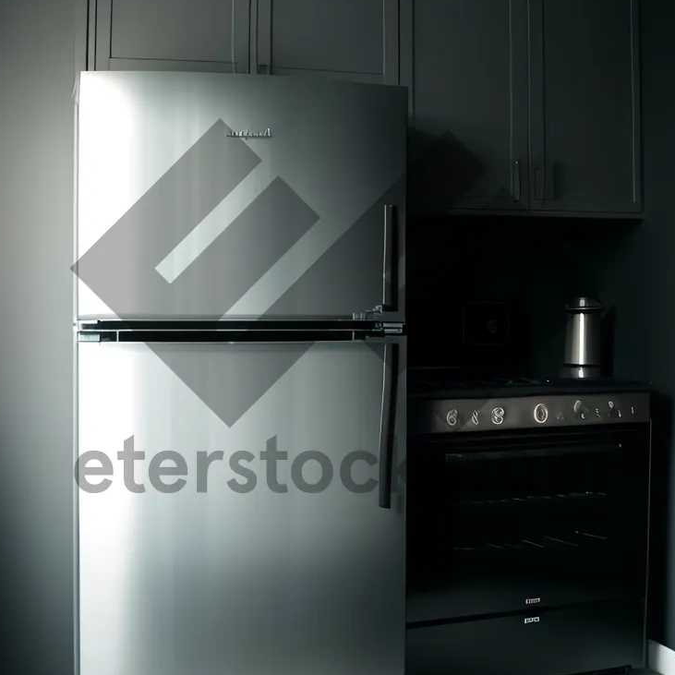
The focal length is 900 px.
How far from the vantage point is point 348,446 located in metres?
2.30

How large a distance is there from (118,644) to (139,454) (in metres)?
0.46

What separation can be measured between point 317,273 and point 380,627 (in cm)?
93

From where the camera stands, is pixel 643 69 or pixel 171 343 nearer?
pixel 171 343

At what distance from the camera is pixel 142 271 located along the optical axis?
2.17m

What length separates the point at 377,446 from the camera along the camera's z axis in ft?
7.63

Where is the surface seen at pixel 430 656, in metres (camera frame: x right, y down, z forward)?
(0.27, 0.92, 2.65)

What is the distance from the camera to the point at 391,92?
2.31 m

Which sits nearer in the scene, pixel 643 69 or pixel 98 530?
pixel 98 530

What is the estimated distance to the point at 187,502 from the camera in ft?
7.25

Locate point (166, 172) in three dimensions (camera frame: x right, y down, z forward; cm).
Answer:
(-42, -40, 216)

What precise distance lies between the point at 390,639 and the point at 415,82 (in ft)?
5.43

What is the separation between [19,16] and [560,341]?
2.14m

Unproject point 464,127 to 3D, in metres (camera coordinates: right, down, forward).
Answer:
(0.41, -0.68, 2.87)

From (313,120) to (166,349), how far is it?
679mm

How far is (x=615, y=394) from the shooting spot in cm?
286

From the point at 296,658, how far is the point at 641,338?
165cm

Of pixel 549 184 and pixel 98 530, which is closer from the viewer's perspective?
pixel 98 530

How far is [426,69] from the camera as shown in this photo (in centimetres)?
282

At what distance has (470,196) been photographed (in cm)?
288

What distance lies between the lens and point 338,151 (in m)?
2.26
